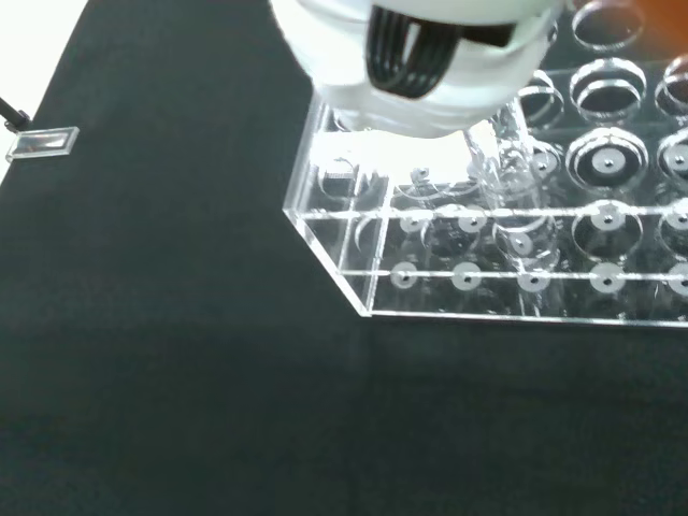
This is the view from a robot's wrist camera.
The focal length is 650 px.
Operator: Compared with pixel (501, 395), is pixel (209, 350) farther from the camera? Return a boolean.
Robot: True
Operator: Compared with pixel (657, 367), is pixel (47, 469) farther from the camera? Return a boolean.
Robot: True
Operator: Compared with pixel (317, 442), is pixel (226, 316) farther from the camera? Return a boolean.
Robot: True
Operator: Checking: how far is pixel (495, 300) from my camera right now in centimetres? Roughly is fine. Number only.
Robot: 25
